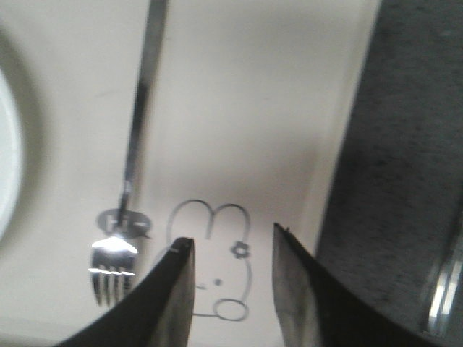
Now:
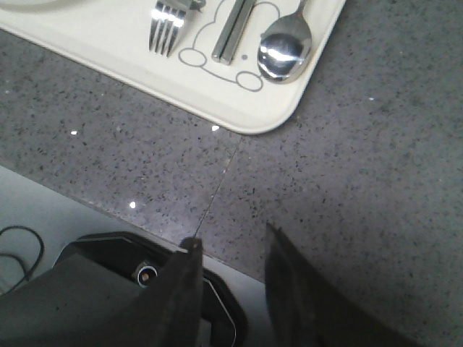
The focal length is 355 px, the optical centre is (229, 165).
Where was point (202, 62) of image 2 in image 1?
hidden
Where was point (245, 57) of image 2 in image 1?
[219, 282]
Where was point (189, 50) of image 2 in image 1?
hidden
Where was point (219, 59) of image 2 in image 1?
hidden
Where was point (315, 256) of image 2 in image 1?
out of view
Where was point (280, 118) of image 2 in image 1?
out of view
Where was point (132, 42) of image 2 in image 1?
[75, 298]
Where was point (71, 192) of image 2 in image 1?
out of view
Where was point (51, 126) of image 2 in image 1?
out of view
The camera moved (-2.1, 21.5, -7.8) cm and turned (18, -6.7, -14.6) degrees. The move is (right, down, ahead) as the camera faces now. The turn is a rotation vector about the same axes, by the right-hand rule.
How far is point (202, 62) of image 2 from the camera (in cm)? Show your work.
Same point in image 1: hidden, so can't triangulate
Depth ≈ 26.7 cm
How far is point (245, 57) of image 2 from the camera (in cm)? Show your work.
Same point in image 1: (219, 282)
Lens distortion: small
Corrected for the turn = (219, 282) rotated by (-18, 6.7, 14.6) degrees = (212, 421)
Parallax in y = 421 - 57 = 364 px
Pixels from centre = 421 - 165 = 256 px
Depth = (focal length · move down - pixels from centre · move ahead) / parallax = (355 · 21.5 - 256 · (-7.8)) / 364 = (7632.5 - (-1996.8)) / 364 = 9629.3 / 364 = 26.5 cm
